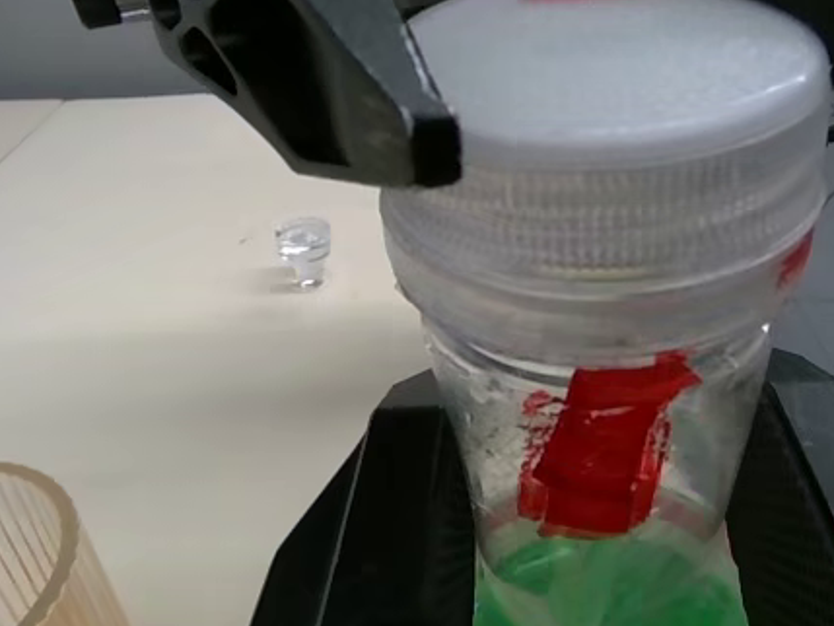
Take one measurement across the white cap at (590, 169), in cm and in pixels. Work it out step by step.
Actual size: about 2.7 cm
Opposite edges: (463, 169), (819, 169)
Size in the image = 819 - 463 = 356 px
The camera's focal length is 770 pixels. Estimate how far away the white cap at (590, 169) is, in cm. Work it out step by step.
Distance = focal length * actual size / size in the image = 770 * 2.7 / 356 = 5.8 cm
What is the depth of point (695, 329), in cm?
5.7
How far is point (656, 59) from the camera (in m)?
0.06
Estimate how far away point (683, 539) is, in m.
0.07
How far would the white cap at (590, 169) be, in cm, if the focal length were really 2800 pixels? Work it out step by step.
Distance = focal length * actual size / size in the image = 2800 * 2.7 / 356 = 21.2 cm
